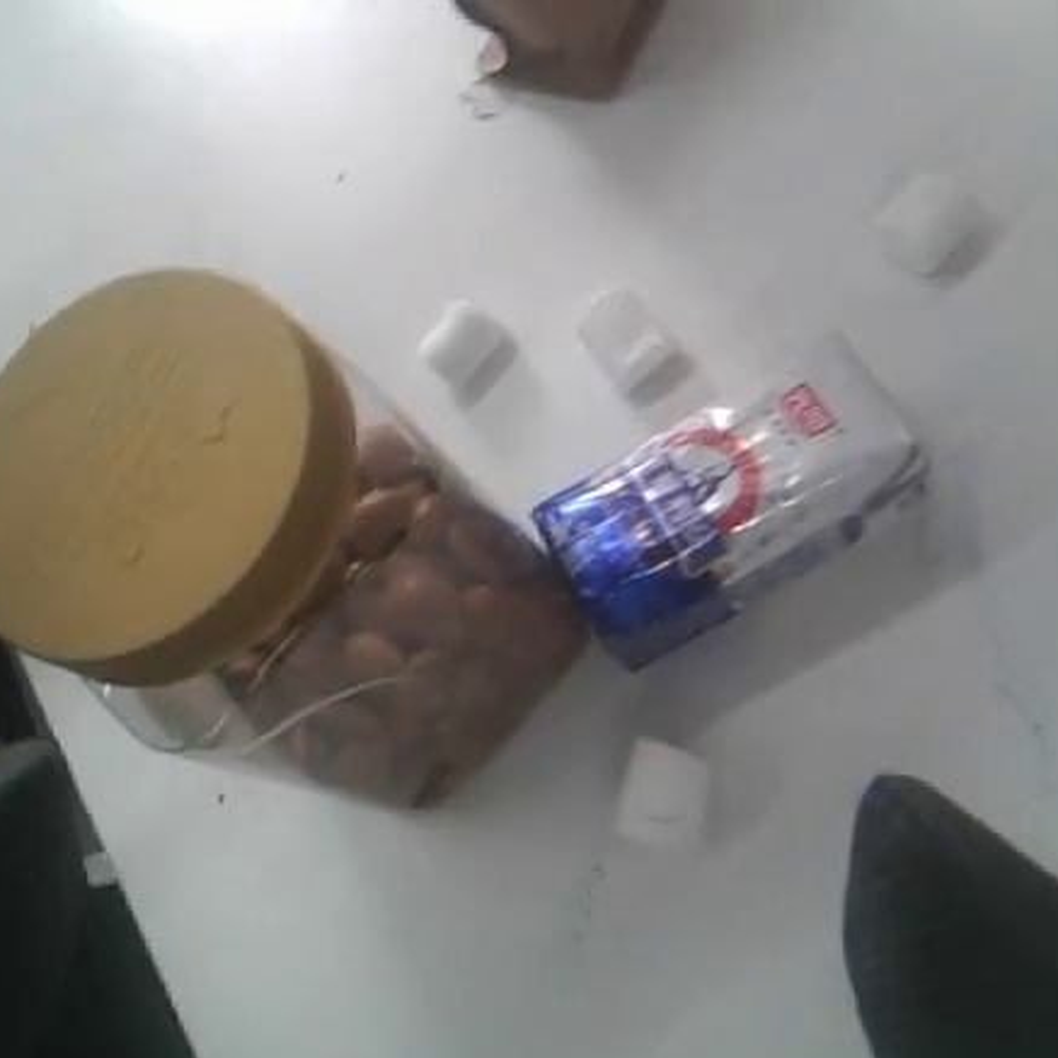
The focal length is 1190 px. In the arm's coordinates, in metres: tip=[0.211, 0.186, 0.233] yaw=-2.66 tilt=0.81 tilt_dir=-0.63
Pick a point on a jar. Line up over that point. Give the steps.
Jar: at (185, 487)
Where the gripper would land: (813, 929)
Gap right in the picture ≈ -0.095 m
Gap up in the picture ≈ 0.080 m
Picture right, in the arm's axes = (cos(yaw), sin(yaw)) = (cos(-2.66), sin(-2.66)) = (-0.886, -0.463)
Picture up, in the arm's axes = (-sin(yaw), cos(yaw)) = (0.463, -0.886)
Move = gap right * picture right + gap up * picture up = -0.095 * (-0.886, -0.463) + 0.080 * (0.463, -0.886) = (0.121, -0.027) m
Target = tip + move = (0.211, 0.186) + (0.121, -0.027) = (0.332, 0.159) m
Distance to move = sqrt(0.121^2 + (-0.027)^2) = 0.124 m
Already lined up (within 0.02 m)? 0.124 >= 0.02, so no
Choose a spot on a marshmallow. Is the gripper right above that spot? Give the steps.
Marshmallow: at (664, 792)
Where the gripper would land: (813, 929)
Gap right in the picture ≈ -0.035 m
Gap up in the picture ≈ 0.035 m
Picture right, in the arm's axes = (cos(yaw), sin(yaw)) = (cos(-2.66), sin(-2.66)) = (-0.886, -0.463)
Picture up, in the arm's axes = (-sin(yaw), cos(yaw)) = (0.463, -0.886)
Move = gap right * picture right + gap up * picture up = -0.035 * (-0.886, -0.463) + 0.035 * (0.463, -0.886) = (0.047, -0.015) m
Target = tip + move = (0.211, 0.186) + (0.047, -0.015) = (0.258, 0.171) m
Distance to move = sqrt(0.047^2 + (-0.015)^2) = 0.049 m
Lined up (within 0.02 m)? 0.049 >= 0.02, so no
